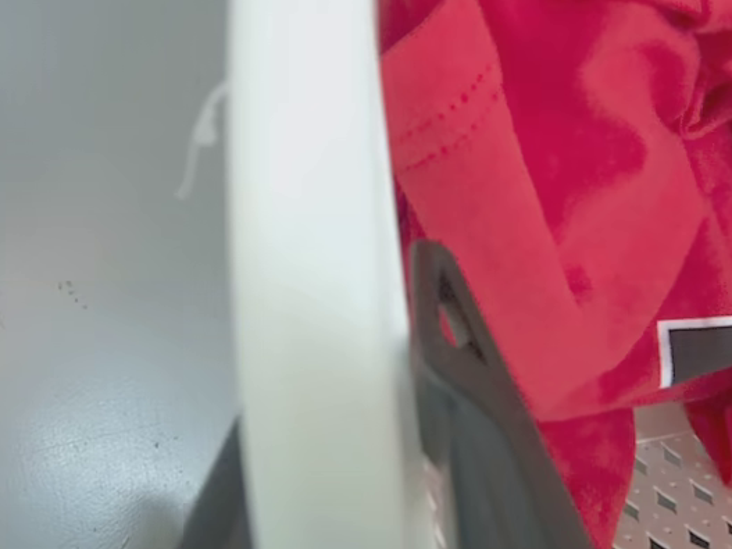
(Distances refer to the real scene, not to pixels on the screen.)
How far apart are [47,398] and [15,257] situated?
0.072 metres

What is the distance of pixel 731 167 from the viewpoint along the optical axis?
0.169 meters

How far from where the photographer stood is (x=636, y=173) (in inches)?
4.56

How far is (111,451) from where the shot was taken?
352 mm

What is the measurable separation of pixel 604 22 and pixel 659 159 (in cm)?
2.8

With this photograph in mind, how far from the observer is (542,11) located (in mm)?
105

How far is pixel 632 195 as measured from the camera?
119 mm

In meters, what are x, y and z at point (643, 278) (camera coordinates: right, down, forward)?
(0.055, 0.001, 0.135)

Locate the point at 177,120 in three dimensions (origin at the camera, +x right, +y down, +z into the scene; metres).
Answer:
(-0.090, -0.074, 0.319)

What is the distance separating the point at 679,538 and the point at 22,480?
30.3 centimetres

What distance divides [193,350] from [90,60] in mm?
149

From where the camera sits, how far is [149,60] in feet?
1.013

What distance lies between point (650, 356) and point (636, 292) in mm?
32

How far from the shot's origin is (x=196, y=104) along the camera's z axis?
0.318 metres

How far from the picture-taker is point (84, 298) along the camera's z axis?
329 mm

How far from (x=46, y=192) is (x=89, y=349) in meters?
0.080

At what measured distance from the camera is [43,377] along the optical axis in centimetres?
33.4

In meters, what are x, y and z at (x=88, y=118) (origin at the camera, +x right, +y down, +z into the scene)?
(-0.129, -0.072, 0.309)
